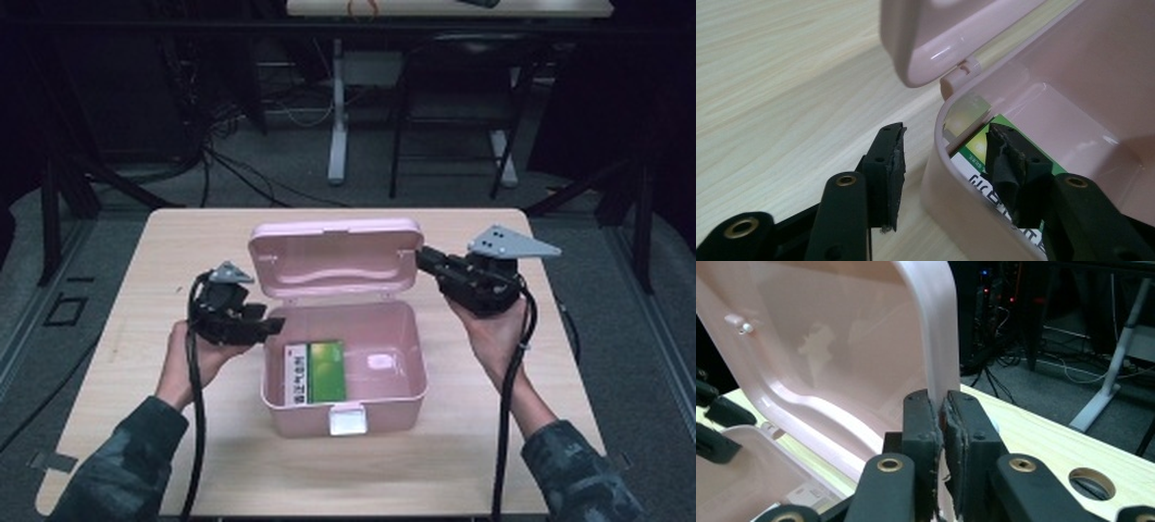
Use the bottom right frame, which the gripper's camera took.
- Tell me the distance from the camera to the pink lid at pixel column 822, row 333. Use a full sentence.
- The pink lid at pixel column 822, row 333 appears at a camera distance of 20.4 cm.
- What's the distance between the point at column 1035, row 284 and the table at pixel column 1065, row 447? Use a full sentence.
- A string stretched from the point at column 1035, row 284 to the table at pixel column 1065, row 447 would measure 156.1 cm.
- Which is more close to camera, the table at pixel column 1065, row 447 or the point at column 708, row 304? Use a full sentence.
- Between the point at column 708, row 304 and the table at pixel column 1065, row 447, the nearer to the camera turns out to be the point at column 708, row 304.
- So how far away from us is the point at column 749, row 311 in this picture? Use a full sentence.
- By my estimate, the point at column 749, row 311 is 23.3 cm from the camera.
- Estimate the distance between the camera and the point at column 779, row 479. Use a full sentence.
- The distance from the camera to the point at column 779, row 479 is 28.3 cm.
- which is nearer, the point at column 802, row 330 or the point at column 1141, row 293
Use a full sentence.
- Of the point at column 1141, row 293 and the point at column 802, row 330, the one nearer the lens is the point at column 802, row 330.
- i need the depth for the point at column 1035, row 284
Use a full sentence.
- The point at column 1035, row 284 appears at a camera distance of 177.3 cm.
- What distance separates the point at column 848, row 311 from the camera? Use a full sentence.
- The z-distance from the camera to the point at column 848, row 311 is 17.7 cm.
